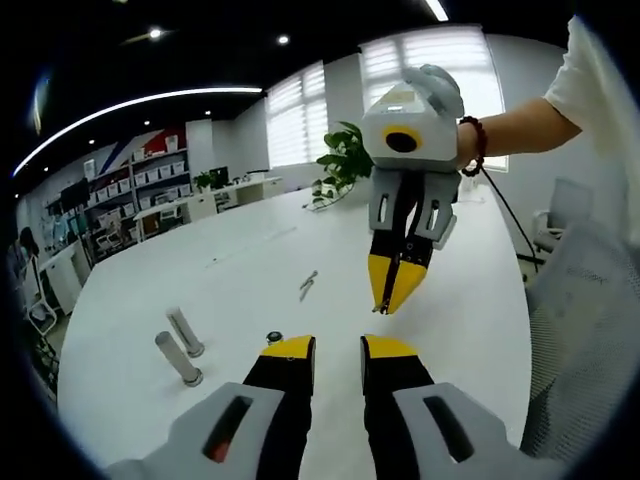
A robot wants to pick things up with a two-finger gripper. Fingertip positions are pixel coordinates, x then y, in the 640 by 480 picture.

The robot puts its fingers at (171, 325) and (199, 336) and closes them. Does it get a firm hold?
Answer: Yes

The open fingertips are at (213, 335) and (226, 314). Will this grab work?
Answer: No

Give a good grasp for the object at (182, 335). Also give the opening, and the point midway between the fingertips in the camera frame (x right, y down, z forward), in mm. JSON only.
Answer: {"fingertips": [[170, 339], [197, 322]], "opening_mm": 42, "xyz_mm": [-170, 99, 180]}

